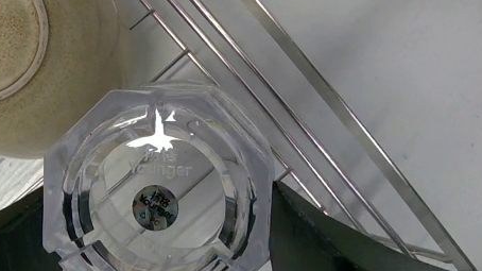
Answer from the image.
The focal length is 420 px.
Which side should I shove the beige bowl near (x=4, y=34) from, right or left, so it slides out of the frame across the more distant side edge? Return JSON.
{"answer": "left"}
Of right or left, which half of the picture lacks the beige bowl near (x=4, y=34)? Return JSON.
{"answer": "right"}
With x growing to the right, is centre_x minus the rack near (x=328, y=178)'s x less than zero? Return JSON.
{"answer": "yes"}
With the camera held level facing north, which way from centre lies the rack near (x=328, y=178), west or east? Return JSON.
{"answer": "east"}
